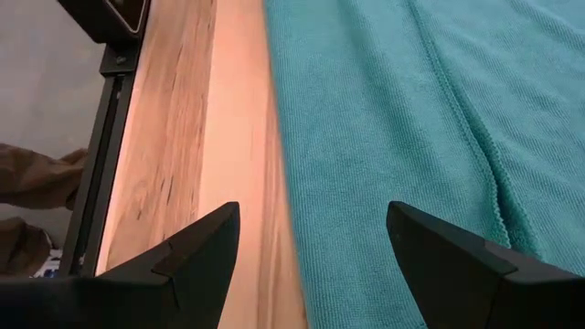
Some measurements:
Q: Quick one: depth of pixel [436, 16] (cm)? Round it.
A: The estimated depth of pixel [436, 16] from the camera is 20 cm.
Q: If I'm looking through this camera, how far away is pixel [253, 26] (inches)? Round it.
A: Measured from the camera, pixel [253, 26] is 8 in away.
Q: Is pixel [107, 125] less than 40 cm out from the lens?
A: yes
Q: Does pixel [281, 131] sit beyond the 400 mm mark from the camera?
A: no
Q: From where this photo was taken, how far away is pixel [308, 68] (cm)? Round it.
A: The estimated depth of pixel [308, 68] from the camera is 19 cm.
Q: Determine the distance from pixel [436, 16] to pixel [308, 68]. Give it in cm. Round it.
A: Taking depth into account, pixel [436, 16] and pixel [308, 68] are 9 cm apart.
